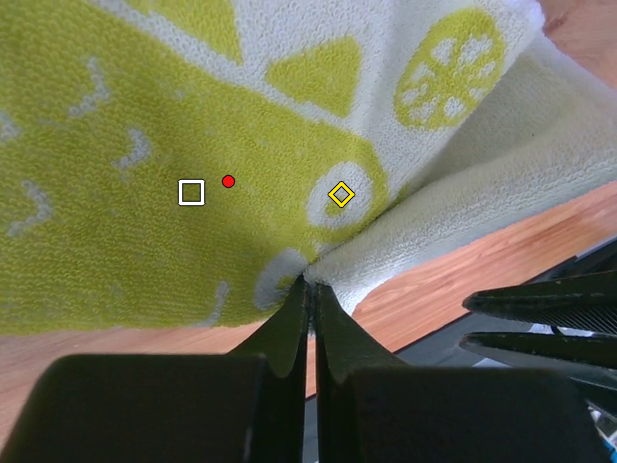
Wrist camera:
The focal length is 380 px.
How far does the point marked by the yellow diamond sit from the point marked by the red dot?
0.037 m
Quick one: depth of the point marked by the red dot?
0.094 m
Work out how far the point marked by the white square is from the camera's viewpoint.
0.091 m
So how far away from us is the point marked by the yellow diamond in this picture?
0.116 m
